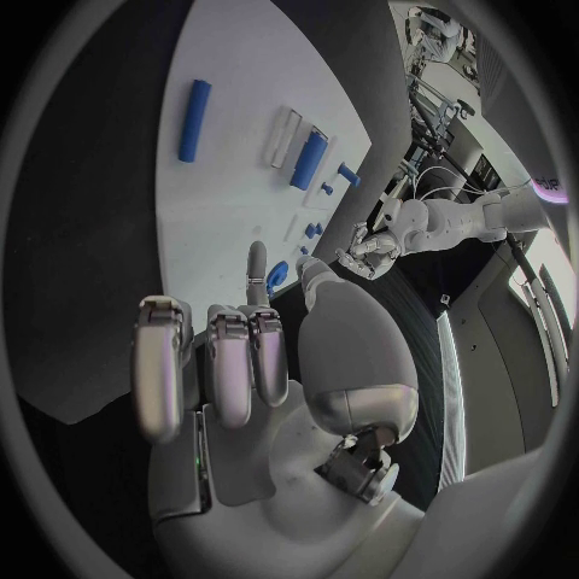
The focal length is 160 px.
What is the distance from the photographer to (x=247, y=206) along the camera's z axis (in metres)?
0.19

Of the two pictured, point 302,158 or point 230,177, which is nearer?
point 230,177

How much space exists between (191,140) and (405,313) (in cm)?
200.7

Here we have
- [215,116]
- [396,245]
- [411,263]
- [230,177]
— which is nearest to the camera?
[215,116]

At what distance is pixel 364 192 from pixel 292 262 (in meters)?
0.33

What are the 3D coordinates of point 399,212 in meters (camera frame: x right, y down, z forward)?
(0.281, -0.151, 0.326)

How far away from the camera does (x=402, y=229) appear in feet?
1.06

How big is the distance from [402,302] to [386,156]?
64.03 inches

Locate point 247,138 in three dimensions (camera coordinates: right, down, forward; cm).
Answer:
(-3.7, -11.9, 13.1)

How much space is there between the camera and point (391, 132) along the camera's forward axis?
12.49 inches

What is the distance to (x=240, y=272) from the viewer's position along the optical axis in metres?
0.27

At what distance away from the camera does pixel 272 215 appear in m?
0.24

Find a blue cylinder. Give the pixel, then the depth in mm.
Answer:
[309,158], 168 mm

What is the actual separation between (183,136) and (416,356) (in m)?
1.85

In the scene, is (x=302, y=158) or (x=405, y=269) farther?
(x=405, y=269)

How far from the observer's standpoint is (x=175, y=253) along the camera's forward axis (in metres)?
0.15

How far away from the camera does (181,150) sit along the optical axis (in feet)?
0.29

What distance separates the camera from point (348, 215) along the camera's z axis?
49.3 centimetres

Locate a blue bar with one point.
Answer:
[193, 118]
